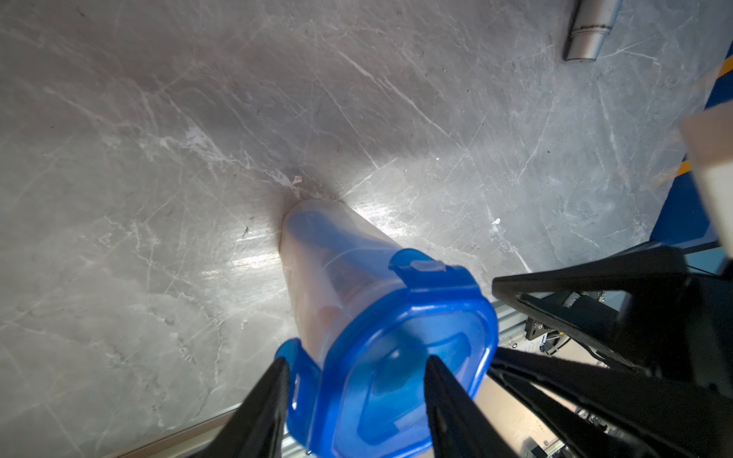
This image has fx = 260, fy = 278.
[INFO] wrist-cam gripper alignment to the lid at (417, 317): Right by 1.9 centimeters, then up by 2.5 centimeters.
